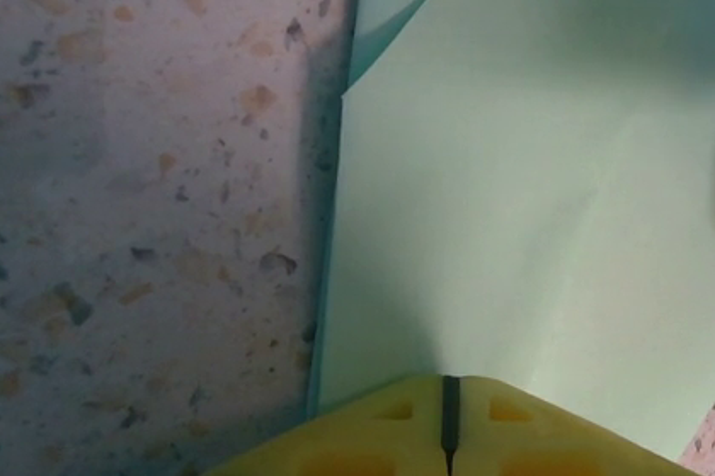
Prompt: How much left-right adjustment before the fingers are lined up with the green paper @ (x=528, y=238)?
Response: 1.1 centimetres to the right or so.

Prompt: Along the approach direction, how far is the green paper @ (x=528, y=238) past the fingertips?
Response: 1.8 centimetres along the approach axis.

